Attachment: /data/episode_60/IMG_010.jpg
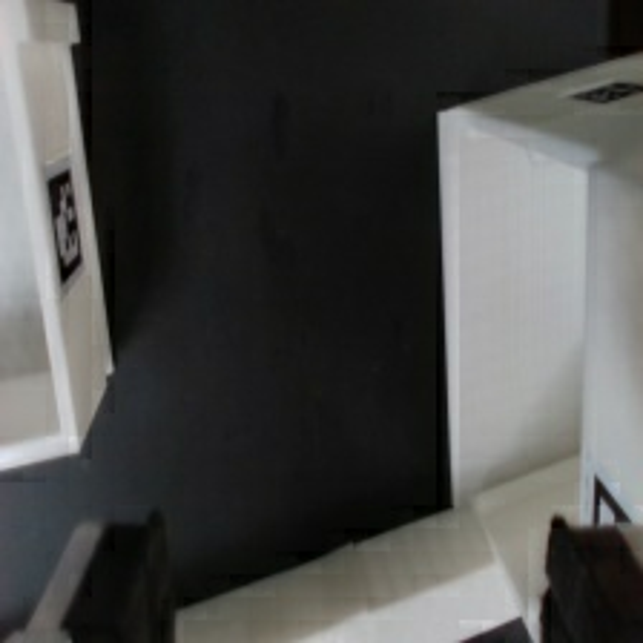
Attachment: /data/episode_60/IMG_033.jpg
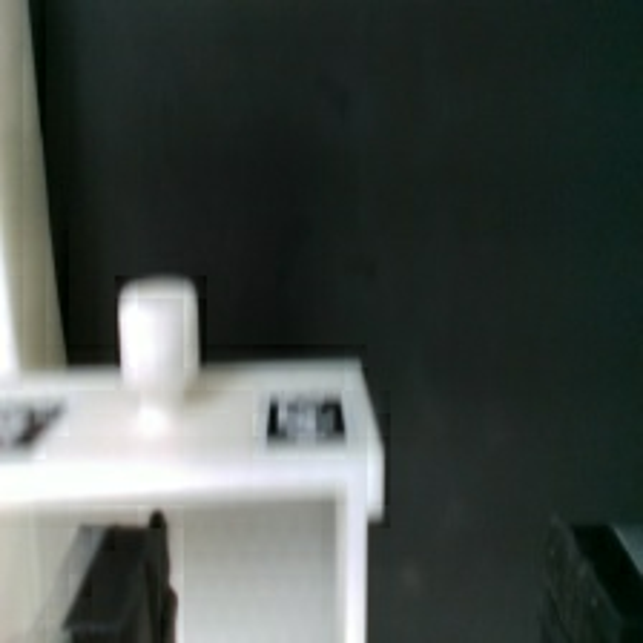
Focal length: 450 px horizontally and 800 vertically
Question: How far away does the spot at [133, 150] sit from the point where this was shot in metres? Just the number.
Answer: 0.173

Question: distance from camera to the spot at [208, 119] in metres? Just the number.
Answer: 0.173

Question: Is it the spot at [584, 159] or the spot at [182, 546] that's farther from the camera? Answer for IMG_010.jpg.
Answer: spot at [182, 546]

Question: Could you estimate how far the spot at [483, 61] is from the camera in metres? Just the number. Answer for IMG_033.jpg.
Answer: 0.176

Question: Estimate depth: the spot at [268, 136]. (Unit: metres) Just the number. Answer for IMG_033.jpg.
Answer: 0.176

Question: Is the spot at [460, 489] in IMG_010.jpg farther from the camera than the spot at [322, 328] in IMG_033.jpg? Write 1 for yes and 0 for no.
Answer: 1

